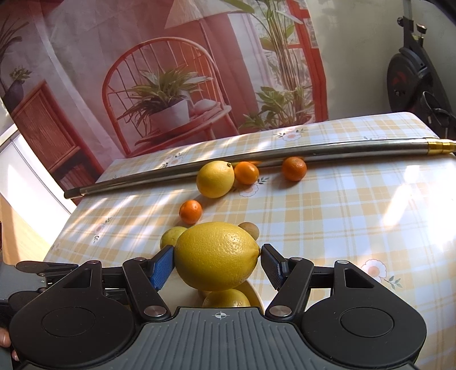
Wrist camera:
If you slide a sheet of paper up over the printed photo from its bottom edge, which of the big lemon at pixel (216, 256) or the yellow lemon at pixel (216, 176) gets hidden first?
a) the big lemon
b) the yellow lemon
a
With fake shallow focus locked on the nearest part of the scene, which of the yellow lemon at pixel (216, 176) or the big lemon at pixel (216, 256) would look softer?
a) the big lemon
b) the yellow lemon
b
